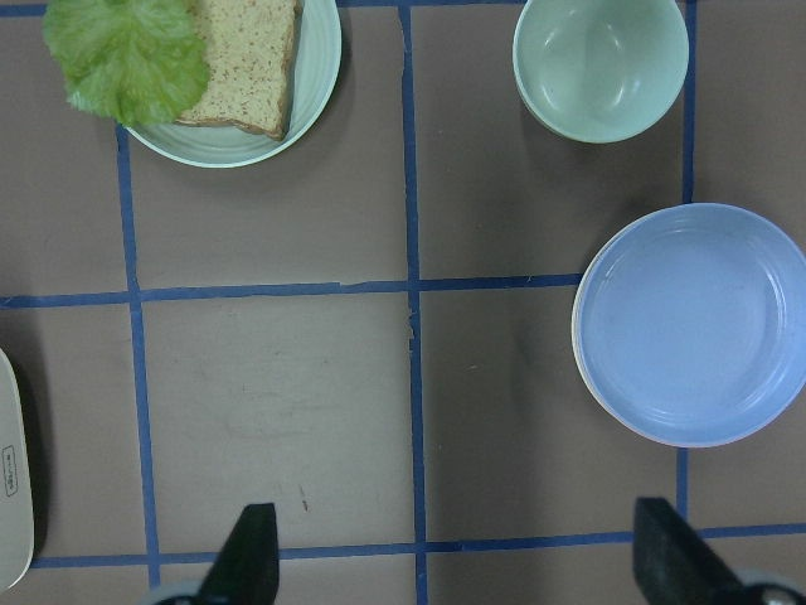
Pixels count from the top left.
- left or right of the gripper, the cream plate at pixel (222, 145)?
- Easy: left.
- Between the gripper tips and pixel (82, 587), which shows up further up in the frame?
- The gripper tips are further up in the frame.
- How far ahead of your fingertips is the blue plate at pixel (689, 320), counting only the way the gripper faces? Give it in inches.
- 13.9 in more.
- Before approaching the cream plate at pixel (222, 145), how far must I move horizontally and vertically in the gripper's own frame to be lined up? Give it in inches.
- Move the gripper 6.6 in left and 6.0 in up.
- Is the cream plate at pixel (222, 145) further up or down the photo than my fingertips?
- In the photo, the cream plate at pixel (222, 145) appears further up.
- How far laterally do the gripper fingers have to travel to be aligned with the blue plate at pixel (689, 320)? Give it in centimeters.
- From here, 23.2 cm right.
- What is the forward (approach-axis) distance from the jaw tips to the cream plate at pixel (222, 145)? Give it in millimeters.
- 340 mm along the approach axis.
